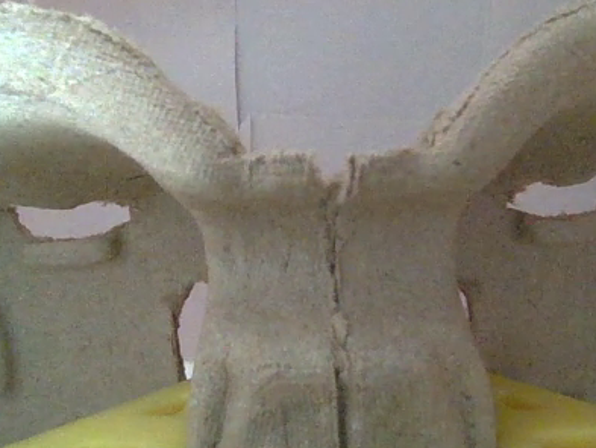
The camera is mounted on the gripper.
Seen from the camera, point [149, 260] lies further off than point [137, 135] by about thirty-four millimetres.
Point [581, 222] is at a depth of ninety-six millimetres.
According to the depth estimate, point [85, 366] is one hundred one millimetres from the camera.
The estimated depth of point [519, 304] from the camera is ninety-four millimetres.
